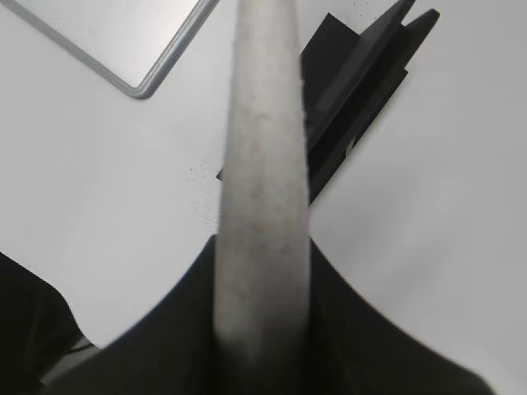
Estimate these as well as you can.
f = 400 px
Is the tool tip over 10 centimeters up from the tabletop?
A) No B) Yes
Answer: B
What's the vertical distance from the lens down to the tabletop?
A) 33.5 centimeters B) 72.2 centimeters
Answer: A
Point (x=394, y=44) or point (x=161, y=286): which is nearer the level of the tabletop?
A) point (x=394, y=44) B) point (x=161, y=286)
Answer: B
